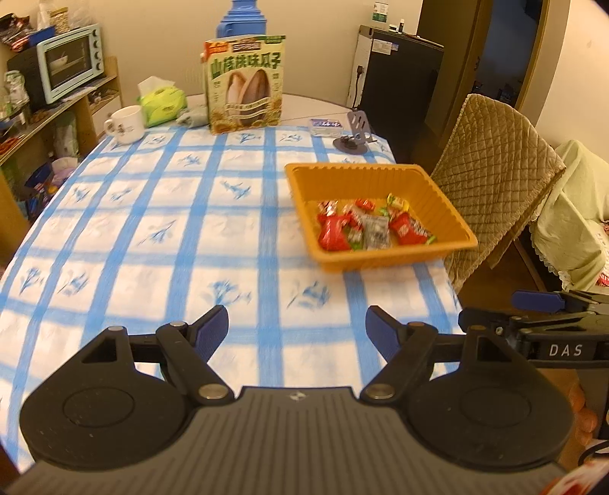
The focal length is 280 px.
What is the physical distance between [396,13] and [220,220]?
1.239 m

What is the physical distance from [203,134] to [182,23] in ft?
2.892

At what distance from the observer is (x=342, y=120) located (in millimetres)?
807

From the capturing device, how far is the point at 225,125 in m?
0.669

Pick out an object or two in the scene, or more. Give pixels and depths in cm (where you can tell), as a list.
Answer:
- sunflower-seed box (246, 83): 60.7 cm
- white mug (125, 123): 58.4 cm
- quilted chair (495, 152): 69.3 cm
- grey phone stand (361, 129): 63.5 cm
- toaster oven (70, 61)
- orange tray (449, 213): 44.1 cm

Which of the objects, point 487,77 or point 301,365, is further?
point 487,77

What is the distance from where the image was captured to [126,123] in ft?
1.919

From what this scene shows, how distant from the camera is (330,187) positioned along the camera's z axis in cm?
50.6

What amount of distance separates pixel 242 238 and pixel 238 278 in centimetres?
7.7

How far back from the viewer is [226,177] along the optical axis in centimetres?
54.6

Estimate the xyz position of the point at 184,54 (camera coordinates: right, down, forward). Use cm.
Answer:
(-56.0, -92.7, 110.7)

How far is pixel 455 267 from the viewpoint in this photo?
87.2 cm

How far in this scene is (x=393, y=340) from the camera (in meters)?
0.101

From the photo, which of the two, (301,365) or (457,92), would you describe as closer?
(301,365)

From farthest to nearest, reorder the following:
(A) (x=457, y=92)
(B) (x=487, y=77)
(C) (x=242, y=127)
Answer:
(B) (x=487, y=77)
(A) (x=457, y=92)
(C) (x=242, y=127)

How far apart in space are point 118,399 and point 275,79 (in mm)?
730

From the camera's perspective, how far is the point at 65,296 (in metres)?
0.318

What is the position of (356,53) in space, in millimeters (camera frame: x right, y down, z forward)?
(277, -865, 1086)
